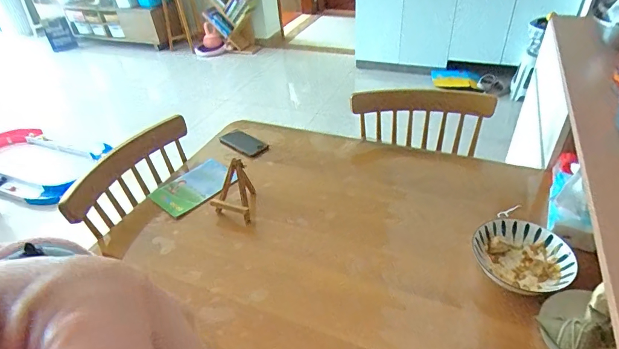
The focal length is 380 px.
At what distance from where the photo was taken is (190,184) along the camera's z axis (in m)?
1.048

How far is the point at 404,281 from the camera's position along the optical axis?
0.752 meters

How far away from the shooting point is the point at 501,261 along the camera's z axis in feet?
2.460

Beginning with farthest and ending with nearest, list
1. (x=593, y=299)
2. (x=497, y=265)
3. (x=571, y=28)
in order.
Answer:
(x=571, y=28)
(x=497, y=265)
(x=593, y=299)

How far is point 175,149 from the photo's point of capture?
3.526ft

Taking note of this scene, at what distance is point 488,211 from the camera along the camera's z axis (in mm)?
928

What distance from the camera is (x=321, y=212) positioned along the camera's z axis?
0.934m

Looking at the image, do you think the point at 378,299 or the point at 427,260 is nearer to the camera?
the point at 378,299

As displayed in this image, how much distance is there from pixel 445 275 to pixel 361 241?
0.186m

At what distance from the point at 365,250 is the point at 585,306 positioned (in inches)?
15.45

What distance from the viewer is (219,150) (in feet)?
3.678

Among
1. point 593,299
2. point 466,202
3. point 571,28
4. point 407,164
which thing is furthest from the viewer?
point 571,28

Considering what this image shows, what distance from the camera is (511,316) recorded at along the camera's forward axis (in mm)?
667

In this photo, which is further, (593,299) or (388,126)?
(388,126)

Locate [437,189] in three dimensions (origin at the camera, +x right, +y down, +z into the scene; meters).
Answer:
(0.331, 0.038, 0.991)

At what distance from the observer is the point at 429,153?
1144 mm

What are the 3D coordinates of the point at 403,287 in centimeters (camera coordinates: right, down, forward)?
(18.1, 21.8, 73.6)

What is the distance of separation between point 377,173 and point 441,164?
20.5 centimetres

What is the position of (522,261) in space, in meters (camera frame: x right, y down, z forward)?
(0.417, 0.171, 0.748)

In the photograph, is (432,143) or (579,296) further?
(432,143)

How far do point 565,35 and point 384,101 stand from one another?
0.640m

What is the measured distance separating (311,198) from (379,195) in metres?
0.175

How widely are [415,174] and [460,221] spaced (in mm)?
191
